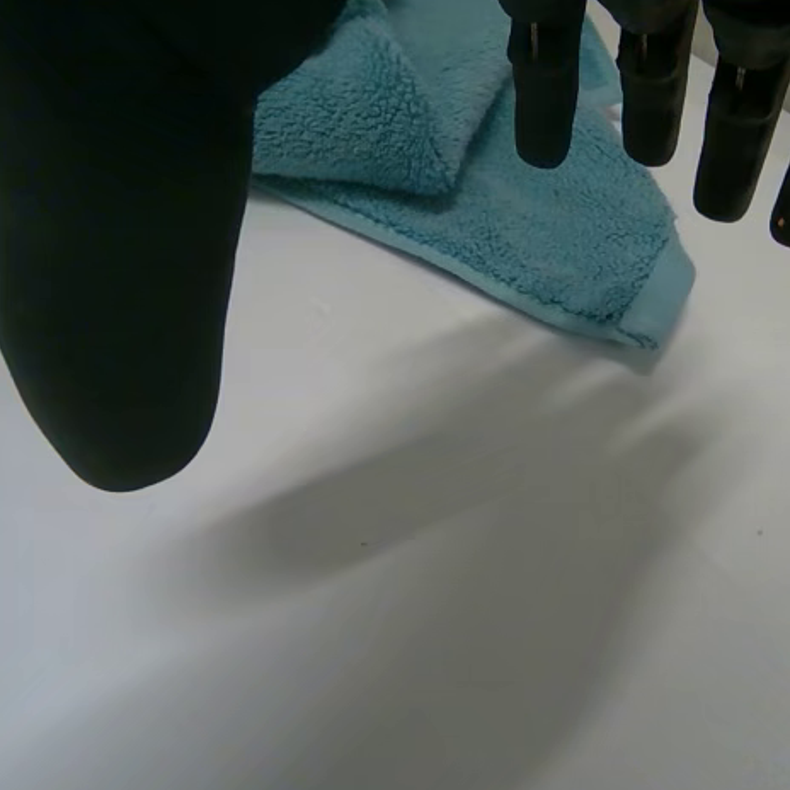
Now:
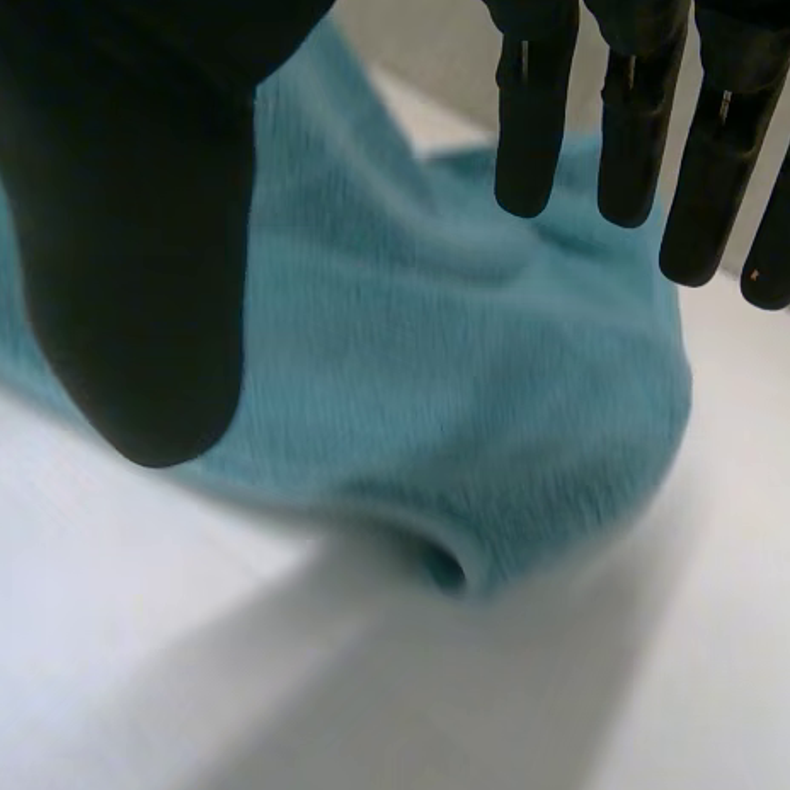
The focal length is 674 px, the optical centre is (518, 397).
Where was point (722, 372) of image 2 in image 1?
out of view
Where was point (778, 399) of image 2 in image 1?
out of view
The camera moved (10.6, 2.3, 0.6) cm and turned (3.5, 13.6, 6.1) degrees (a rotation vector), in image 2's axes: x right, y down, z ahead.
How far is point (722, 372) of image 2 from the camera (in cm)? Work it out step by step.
Match in image 1: out of view, so can't triangulate
Depth ≈ 42.4 cm
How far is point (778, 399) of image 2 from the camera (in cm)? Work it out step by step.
Match in image 1: out of view, so can't triangulate
Depth ≈ 42.7 cm
